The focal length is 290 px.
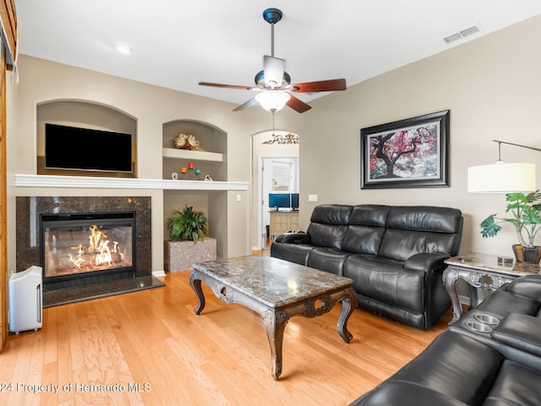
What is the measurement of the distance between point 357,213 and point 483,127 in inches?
63.0

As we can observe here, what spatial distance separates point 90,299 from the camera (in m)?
3.32

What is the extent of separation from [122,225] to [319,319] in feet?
9.75

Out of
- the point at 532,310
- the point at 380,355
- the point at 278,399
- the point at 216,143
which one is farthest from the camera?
the point at 216,143

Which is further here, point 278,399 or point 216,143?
point 216,143

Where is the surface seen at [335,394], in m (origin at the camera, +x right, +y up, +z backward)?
(0.38, -1.12, -1.71)

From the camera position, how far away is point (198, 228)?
15.9 feet

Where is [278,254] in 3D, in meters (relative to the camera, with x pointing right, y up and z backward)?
(0.10, -0.66, -3.77)

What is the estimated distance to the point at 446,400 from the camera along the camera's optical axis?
63 centimetres

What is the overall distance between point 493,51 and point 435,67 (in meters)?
0.56

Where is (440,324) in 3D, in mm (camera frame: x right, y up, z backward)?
(1554, -1109, -2623)

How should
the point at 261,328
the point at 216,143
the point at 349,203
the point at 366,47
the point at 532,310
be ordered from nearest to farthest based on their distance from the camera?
the point at 532,310 < the point at 261,328 < the point at 366,47 < the point at 349,203 < the point at 216,143

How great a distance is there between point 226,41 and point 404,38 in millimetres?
1827

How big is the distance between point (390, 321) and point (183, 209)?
369 cm

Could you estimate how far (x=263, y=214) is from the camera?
23.7 ft

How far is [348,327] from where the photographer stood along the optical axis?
2571 mm

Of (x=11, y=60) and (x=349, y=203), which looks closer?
(x=11, y=60)

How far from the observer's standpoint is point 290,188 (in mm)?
7980

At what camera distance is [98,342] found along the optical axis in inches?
92.9

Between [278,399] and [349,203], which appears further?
[349,203]

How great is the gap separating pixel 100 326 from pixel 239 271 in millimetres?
1330

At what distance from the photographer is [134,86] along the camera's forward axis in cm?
416

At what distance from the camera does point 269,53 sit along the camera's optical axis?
3368 mm
